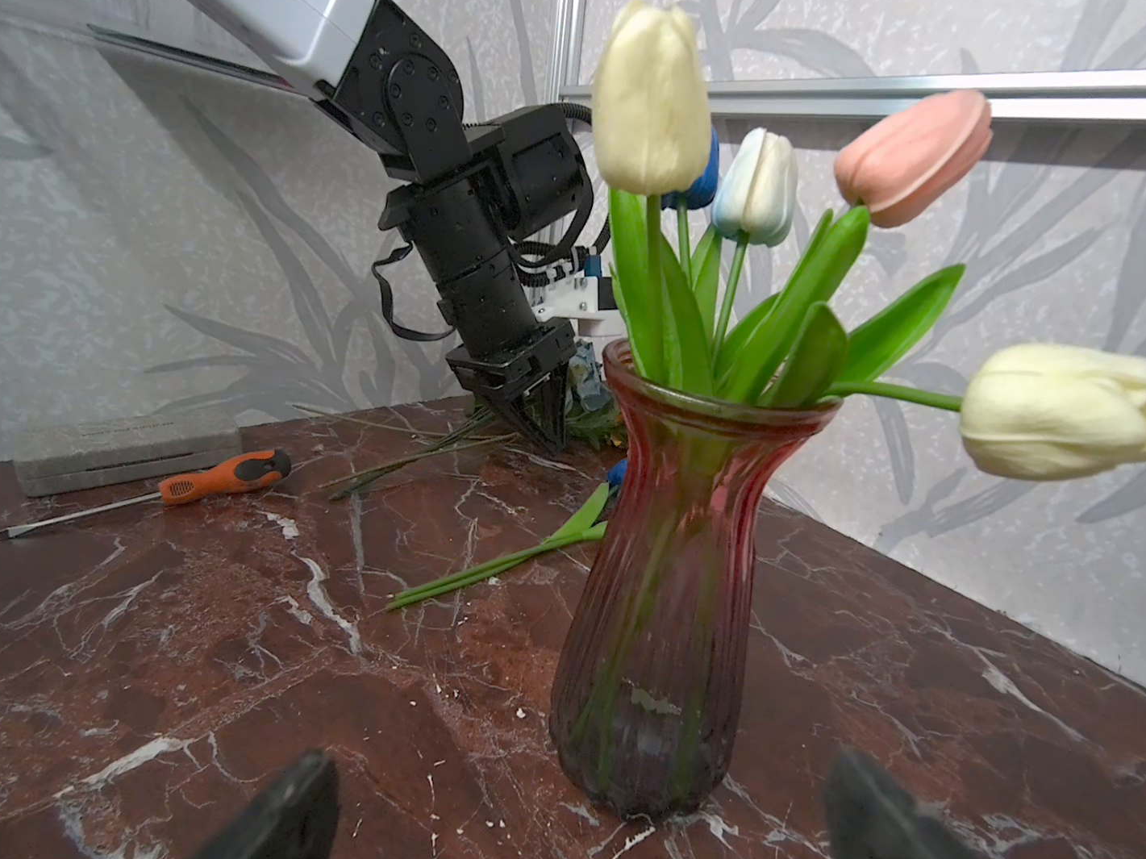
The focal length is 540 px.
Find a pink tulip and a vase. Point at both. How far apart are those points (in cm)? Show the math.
Pink tulip: at (898, 166), depth ≈ 18.2 cm
Vase: at (652, 664), depth ≈ 24.7 cm
Offset in the image plane ≈ 19.4 cm
Depth offset = 24.7 - 18.2 = 6.5 cm
Total distance = sqrt(offset in the image plane^2 + depth offset^2) = sqrt(19.4^2 + 6.5^2) = 20.5 cm
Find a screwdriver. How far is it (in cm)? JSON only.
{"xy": [259, 469], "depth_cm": 49.9}
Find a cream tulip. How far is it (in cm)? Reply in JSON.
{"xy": [1060, 418], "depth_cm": 14.0}
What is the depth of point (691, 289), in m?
0.20
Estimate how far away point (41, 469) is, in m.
0.45
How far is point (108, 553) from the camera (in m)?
0.41
